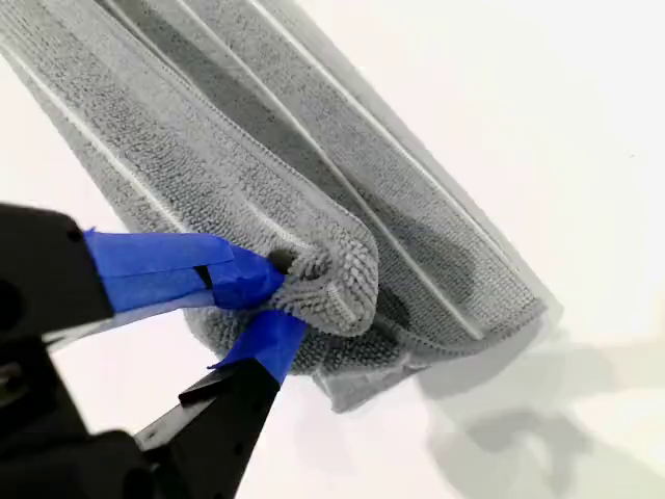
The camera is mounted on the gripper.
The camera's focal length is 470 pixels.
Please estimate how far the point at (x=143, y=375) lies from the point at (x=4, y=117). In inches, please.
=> 7.2
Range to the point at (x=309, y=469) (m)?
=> 0.234
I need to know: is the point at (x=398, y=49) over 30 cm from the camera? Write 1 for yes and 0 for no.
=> 0
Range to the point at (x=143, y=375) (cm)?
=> 27.7
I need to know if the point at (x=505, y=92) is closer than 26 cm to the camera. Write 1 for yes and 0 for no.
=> 1
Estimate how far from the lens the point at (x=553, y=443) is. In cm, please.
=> 18.0
